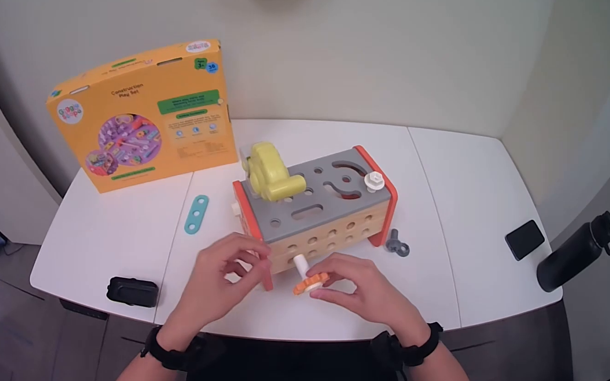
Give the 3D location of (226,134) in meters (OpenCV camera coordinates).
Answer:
(-0.180, -0.130, 0.626)

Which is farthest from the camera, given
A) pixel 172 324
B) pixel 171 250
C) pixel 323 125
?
pixel 323 125

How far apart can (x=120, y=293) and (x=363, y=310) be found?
44.8 cm

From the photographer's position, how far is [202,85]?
0.509m

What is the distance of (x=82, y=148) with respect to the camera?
501mm

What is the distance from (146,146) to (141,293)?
333 mm

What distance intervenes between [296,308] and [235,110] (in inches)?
20.48

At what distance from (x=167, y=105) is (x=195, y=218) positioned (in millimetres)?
255

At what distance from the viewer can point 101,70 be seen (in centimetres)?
43.0

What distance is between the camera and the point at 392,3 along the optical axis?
0.909 meters

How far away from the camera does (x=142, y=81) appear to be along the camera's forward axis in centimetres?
45.5

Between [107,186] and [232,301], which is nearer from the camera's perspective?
[232,301]

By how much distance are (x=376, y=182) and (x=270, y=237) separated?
0.185 metres

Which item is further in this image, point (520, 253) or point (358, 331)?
point (520, 253)

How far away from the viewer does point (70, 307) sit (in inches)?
17.63

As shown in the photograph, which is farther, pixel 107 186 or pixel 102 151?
pixel 107 186

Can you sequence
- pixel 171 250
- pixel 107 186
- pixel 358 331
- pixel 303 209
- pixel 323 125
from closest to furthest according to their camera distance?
pixel 303 209 < pixel 358 331 < pixel 171 250 < pixel 107 186 < pixel 323 125

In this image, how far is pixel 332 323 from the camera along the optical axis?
1.614ft

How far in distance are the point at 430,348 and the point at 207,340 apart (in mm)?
319

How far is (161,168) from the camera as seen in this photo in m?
0.637

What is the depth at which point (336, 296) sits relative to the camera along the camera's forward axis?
366mm

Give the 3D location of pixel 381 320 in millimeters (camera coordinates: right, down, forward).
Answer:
(107, 173, 344)

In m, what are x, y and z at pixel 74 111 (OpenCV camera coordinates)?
(-0.477, -0.174, 0.431)
